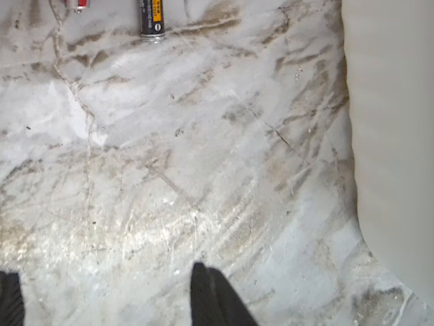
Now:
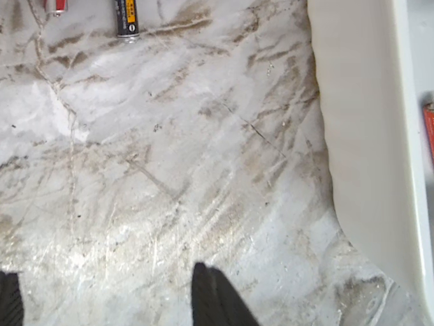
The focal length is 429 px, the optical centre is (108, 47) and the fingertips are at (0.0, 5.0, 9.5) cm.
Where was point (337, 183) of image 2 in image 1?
[362, 192]
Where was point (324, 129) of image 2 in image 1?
[352, 136]
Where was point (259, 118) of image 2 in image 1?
[285, 124]
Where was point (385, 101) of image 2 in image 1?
[429, 111]
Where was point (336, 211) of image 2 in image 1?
[359, 221]
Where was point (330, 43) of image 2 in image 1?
[365, 50]
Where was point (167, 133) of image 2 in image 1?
[189, 138]
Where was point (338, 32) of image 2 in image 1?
[375, 38]
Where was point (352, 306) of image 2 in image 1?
[369, 317]
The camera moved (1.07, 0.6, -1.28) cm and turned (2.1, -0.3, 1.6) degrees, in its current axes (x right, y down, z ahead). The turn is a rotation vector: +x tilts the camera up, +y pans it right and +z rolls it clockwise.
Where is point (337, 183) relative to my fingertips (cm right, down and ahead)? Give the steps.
Same point in image 1: (362, 192)
Lens distortion: small
Without the rotation = (362, 192) rotated by (-2.1, 0.3, -1.6) degrees = (373, 203)
Parallax in x = 373 - 337 = 36 px
Pixels from centre = 373 - 108 = 265 px
Depth = (focal length * move right - pixels from centre * move ahead) / parallax = (429 * 1.07 - 265 * (-1.28)) / 36 = (459.03 - (-339.2)) / 36 = 798.23 / 36 = 22.2 cm
Right of the camera: about 11.8 cm
Down from the camera: about 6.5 cm
From the fingertips = (right, down, depth) - fingertips = (11.8, 6.5, 22.2) - (0.0, 5.0, 9.5) = (11.8, 1.5, 12.7) cm
Between the fingers? no
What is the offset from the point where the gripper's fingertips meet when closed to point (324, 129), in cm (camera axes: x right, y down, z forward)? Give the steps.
Same point in image 1: (352, 136)
Lens distortion: small
Without the rotation = (352, 136) rotated by (-2.1, 0.3, -1.6) degrees = (360, 146)
Parallax in x = 360 - 324 = 36 px
Pixels from centre = 360 - 108 = 252 px
Depth = (focal length * move right - pixels from centre * move ahead) / parallax = (429 * 1.07 - 252 * (-1.28)) / 36 = (459.03 - (-322.56)) / 36 = 781.59 / 36 = 21.7 cm
Right of the camera: about 10.9 cm
Down from the camera: about 3.8 cm
From the fingertips = (right, down, depth) - fingertips = (10.9, 3.8, 21.7) - (0.0, 5.0, 9.5) = (10.9, -1.2, 12.2) cm
Between the fingers? no
